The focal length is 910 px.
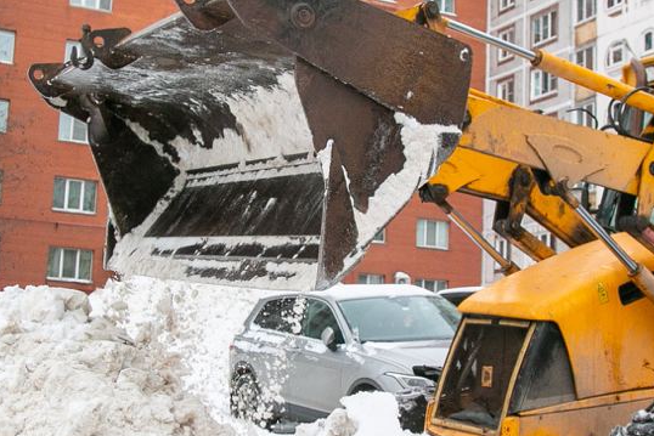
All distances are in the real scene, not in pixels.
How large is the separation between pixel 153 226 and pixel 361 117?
2004 millimetres

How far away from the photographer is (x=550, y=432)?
3.96 meters

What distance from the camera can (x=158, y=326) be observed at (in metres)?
4.29

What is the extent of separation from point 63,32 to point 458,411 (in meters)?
32.0

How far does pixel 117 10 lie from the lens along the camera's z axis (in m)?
34.4

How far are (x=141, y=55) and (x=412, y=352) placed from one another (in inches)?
203

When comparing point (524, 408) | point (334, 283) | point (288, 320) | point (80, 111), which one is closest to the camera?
point (334, 283)

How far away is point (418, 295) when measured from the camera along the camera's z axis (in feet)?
32.8

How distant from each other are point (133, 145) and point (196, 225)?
0.75m

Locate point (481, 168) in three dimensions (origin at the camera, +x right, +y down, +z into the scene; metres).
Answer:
(0.68, -0.22, 4.00)

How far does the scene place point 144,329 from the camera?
167 inches

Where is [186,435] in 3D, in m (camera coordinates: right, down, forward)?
(-0.56, 0.86, 3.59)

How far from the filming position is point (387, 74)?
3249 mm

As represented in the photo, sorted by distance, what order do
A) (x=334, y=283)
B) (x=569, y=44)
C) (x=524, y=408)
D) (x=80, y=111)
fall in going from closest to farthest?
(x=334, y=283) → (x=524, y=408) → (x=80, y=111) → (x=569, y=44)

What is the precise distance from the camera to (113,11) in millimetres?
34301

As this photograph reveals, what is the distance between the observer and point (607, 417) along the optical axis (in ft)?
13.6

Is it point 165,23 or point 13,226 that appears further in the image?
point 13,226

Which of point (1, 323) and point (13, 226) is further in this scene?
point (13, 226)

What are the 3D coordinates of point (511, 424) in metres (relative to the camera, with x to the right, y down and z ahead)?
(0.79, 0.88, 3.87)

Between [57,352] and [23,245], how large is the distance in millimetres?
29264

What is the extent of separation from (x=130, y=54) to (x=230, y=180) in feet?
2.47

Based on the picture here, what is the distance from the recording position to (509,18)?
135ft
